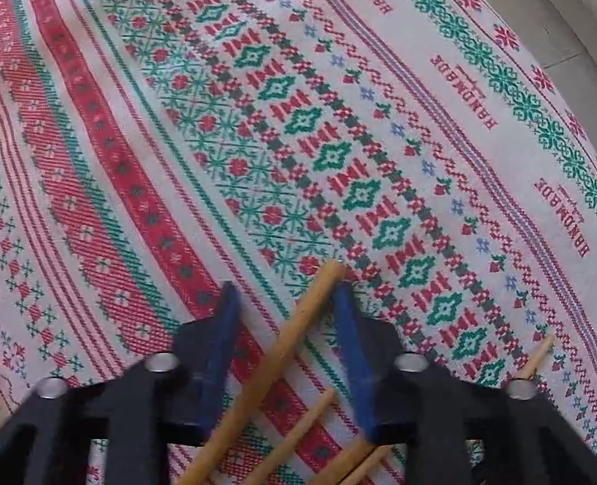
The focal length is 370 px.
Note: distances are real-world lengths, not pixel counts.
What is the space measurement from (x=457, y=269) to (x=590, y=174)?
8.8 centimetres

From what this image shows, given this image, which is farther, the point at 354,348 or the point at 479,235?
the point at 479,235

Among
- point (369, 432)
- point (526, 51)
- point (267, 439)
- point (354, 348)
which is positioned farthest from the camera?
point (526, 51)

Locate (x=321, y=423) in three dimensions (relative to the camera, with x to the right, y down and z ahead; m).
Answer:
(0.009, 0.066, 0.122)

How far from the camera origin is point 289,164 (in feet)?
0.435

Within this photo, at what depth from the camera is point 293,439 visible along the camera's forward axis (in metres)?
0.121

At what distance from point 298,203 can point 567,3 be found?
67.8 cm

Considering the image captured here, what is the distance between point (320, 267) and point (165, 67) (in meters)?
0.103

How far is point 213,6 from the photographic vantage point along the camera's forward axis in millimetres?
139

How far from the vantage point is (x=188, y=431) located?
0.223 feet

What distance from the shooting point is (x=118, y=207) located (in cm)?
12.8

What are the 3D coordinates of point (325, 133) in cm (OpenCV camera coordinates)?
(1.0, -4.1, 13.4)

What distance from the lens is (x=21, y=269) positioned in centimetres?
12.4

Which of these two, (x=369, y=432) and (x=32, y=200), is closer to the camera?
(x=369, y=432)

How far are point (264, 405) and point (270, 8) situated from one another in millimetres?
162

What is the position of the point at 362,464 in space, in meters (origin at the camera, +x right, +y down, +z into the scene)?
(0.024, 0.083, 0.117)

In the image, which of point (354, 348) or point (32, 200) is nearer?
point (354, 348)

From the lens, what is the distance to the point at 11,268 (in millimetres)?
124

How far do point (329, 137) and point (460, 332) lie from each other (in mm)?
89

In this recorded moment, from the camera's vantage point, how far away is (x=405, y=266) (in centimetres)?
13.0

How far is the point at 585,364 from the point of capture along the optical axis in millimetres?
125

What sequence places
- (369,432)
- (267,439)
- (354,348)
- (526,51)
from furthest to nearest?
(526,51)
(267,439)
(354,348)
(369,432)

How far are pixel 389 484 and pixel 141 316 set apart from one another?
115 millimetres
